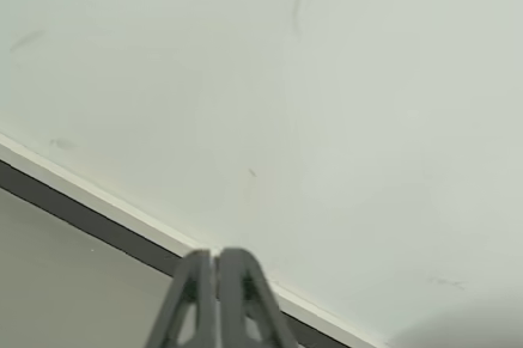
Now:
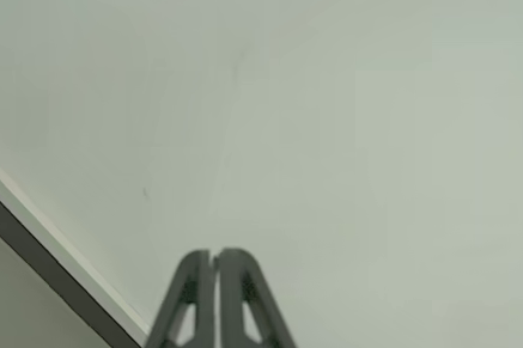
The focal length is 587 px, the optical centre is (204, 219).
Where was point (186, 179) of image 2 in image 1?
[289, 147]
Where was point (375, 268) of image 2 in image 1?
[517, 165]
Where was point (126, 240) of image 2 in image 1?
[254, 225]
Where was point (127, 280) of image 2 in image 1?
[269, 262]
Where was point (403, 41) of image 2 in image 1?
out of view
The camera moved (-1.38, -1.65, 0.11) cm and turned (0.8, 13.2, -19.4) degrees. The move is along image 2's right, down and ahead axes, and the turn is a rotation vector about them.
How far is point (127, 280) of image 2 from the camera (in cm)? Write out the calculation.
Match in image 1: (269, 262)
Lens distortion: small
Without the rotation = (269, 262) rotated by (-0.8, -13.2, 19.4) degrees = (116, 267)
Disparity in y = 267 − 280 = -13 px
Pixels from centre = 267 − 219 = 48 px
Depth = (focal length × move down − pixels from centre × move ahead) ÷ disparity = (587 × (-1.65) − 48 × 0.11) ÷ (-13) = (-968.55 − 5.28) ÷ (-13) = -973.83 ÷ (-13) = 74.9 cm
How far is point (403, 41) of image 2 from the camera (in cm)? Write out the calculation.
Match in image 1: out of view, so can't triangulate
Depth ≈ 53.3 cm
